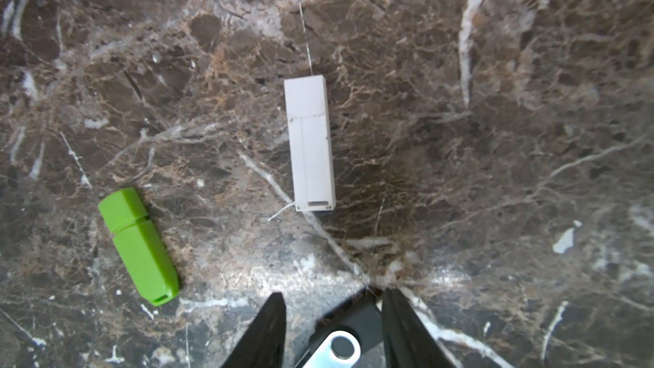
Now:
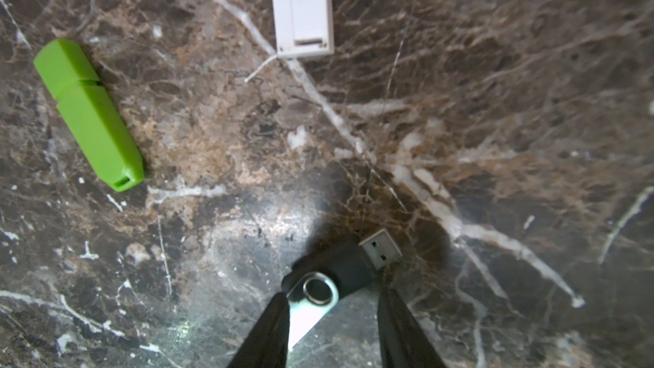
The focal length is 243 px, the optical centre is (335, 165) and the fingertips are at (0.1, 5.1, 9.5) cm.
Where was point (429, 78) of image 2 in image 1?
[404, 224]
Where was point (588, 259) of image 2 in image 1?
[534, 356]
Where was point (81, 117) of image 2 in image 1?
[133, 247]
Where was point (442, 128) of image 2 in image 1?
[417, 257]
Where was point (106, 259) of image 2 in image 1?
[132, 362]
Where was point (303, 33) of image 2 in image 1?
[314, 198]
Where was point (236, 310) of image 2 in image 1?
out of view
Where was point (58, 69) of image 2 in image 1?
[119, 212]
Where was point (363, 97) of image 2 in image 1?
[357, 235]
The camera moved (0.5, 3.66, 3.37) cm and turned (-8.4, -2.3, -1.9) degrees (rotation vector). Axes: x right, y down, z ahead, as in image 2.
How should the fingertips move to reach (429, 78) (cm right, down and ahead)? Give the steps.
Match in image 1: (404, 224)
Lens distortion: small, but non-square pixels can throw off triangulation
Depth by eye ≈ 8.0 cm
Right of the camera ≈ 3.1 cm
Down from the camera ≈ -2.7 cm
From the fingertips = (right, down, depth) - fingertips = (3.1, -2.7, 8.0) - (0.1, 5.1, 9.5) = (3.0, -7.8, -1.5) cm
Is that point where the fingertips would close? no
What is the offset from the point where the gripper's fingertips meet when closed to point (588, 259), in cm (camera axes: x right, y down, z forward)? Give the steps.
Match in image 1: (534, 356)
Lens distortion: small
Without the rotation = (534, 356) rotated by (8.4, 2.3, 1.9) degrees = (524, 315)
Disparity in x = 524 - 588 = -64 px
Pixels from centre = 524 - 335 = 189 px
Depth = (focal length × move right - pixels from centre × move ahead) / disparity = (243 × 0.5 - 189 × 3.37) / (-64) = (121.5 - 636.93) / (-64) = -515.43 / (-64) = 8.1 cm
Right of the camera ≈ 8.5 cm
Down from the camera ≈ 2.9 cm
From the fingertips = (right, down, depth) - fingertips = (8.5, 2.9, 8.1) - (0.1, 5.1, 9.5) = (8.4, -2.2, -1.4) cm
Is that point where the fingertips would close? no
